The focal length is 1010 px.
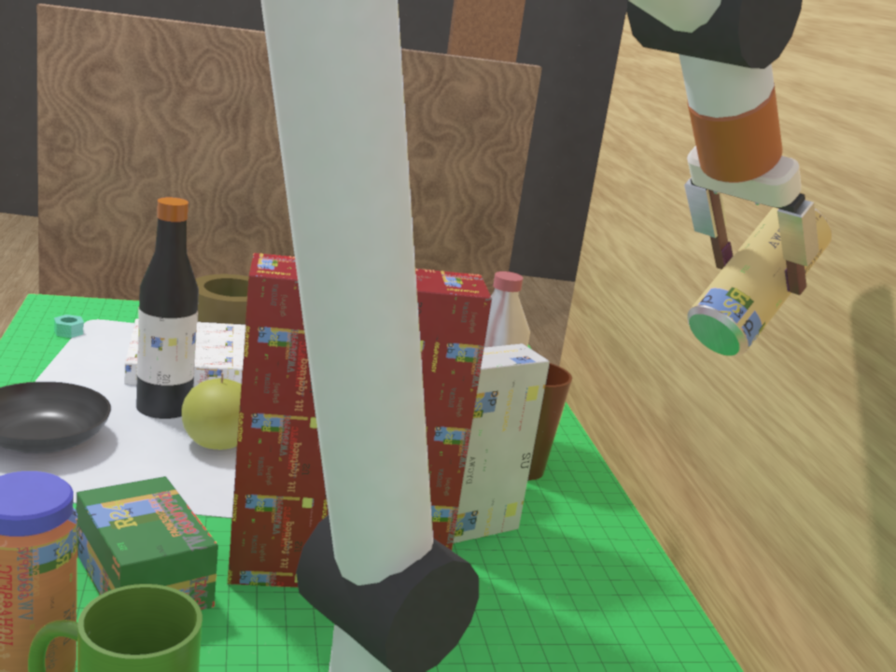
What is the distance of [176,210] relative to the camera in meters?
1.018

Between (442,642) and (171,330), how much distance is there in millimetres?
574

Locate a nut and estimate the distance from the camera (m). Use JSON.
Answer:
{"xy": [68, 326], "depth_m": 1.243}

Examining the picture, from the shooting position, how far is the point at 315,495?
0.807 meters

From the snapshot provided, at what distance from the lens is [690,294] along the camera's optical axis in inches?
44.85

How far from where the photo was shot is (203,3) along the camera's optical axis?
141.37 inches

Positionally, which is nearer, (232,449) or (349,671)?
(349,671)

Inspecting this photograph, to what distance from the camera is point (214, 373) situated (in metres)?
1.162

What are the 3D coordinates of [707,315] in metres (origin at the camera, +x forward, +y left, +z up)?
(0.766, -0.196, 0.016)

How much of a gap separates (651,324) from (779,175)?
0.552 m

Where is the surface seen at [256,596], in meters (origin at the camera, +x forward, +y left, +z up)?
(0.819, 0.155, -0.211)

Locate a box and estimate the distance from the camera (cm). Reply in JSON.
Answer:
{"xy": [145, 539], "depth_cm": 77.1}

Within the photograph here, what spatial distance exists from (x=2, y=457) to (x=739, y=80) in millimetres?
742

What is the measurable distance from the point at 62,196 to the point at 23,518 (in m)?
0.945

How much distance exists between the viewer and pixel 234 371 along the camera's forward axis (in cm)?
116.6

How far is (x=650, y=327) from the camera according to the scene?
1242 millimetres

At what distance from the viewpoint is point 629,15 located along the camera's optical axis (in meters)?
0.635

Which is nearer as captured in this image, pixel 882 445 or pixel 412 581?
pixel 412 581

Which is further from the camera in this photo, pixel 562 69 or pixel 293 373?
pixel 562 69
